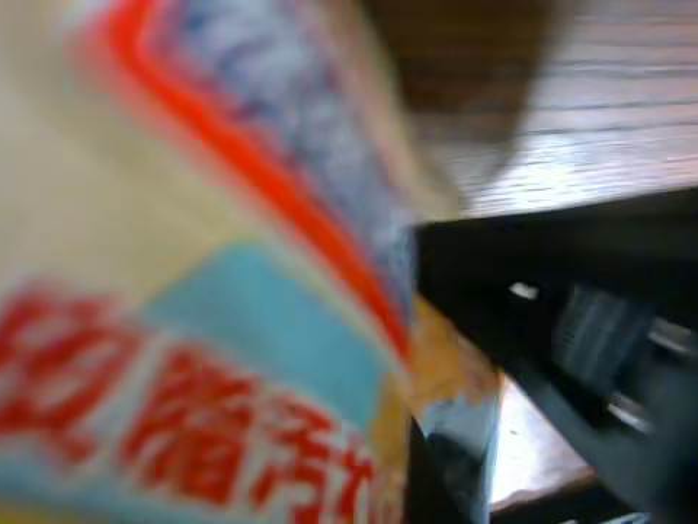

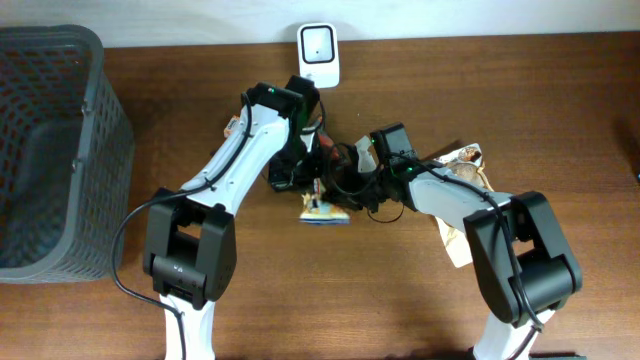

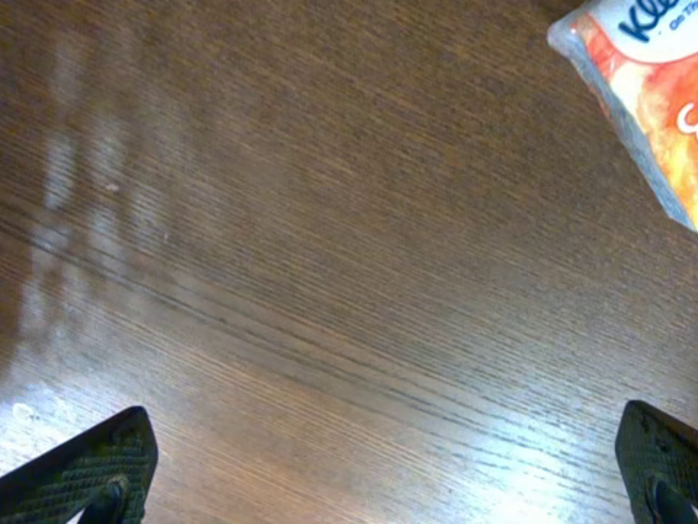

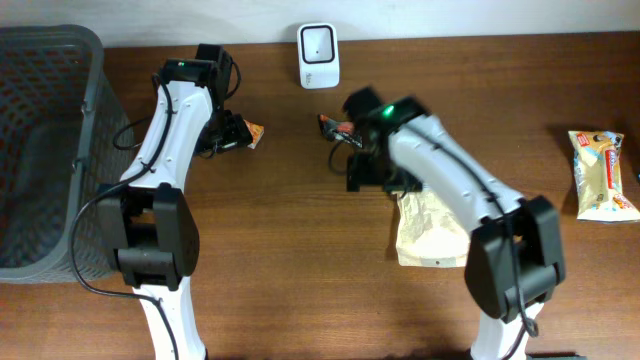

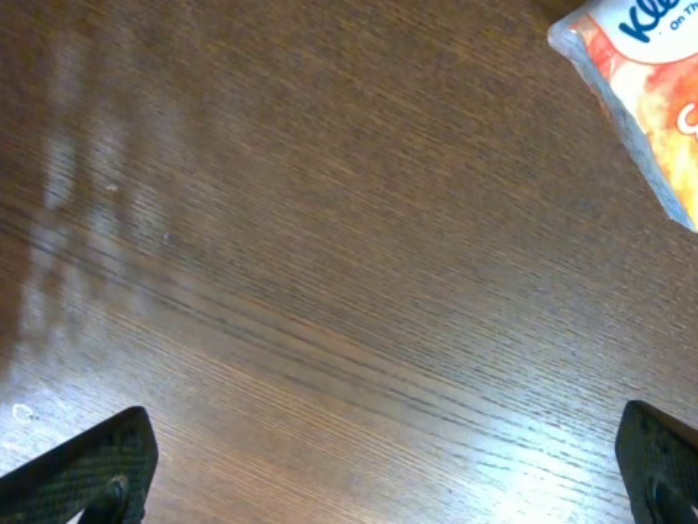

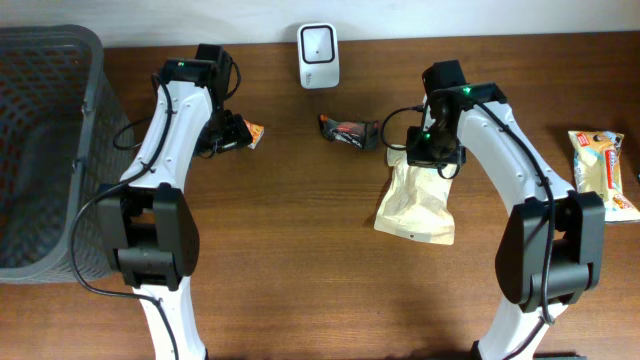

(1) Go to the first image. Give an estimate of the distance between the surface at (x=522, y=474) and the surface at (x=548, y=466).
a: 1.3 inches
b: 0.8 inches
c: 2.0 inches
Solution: b
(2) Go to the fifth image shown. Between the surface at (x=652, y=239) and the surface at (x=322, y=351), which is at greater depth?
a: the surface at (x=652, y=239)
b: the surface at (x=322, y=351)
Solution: b
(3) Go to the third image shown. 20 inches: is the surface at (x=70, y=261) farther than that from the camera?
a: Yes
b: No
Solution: b
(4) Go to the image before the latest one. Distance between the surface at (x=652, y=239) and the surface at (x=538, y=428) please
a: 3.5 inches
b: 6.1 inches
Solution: a
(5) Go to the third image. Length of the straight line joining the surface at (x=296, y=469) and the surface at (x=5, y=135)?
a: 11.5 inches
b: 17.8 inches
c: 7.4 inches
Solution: c
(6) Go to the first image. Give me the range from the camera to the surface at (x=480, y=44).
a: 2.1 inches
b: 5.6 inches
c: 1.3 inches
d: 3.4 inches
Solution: b
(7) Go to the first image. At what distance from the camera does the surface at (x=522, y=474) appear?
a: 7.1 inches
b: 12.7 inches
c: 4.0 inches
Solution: b
